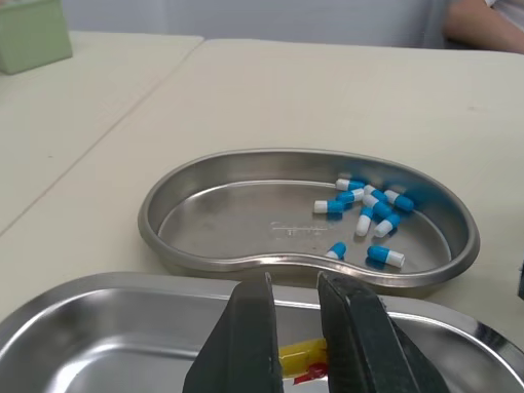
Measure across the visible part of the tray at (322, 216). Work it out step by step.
Actual size ≈ 18.0 cm
Endpoints: (142, 205), (476, 226)
Size in pixels = √((476 - 142)² + (226 - 205)²) = 335 px
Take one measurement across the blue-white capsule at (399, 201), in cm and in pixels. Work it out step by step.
Actual size ≈ 2.1 cm
Endpoints: (384, 193), (413, 208)
Size in pixels = √((413 - 384)² + (208 - 193)²) = 33 px
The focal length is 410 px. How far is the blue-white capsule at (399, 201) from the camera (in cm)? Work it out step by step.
Depth = focal length × actual size / size in pixels = 410 × 2.1 / 33 = 26.1 cm
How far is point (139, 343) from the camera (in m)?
0.183
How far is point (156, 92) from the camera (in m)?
0.413
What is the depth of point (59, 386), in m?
0.170
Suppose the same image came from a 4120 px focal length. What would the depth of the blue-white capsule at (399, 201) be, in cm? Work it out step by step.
Depth = focal length × actual size / size in pixels = 4120 × 2.1 / 33 = 262.2 cm
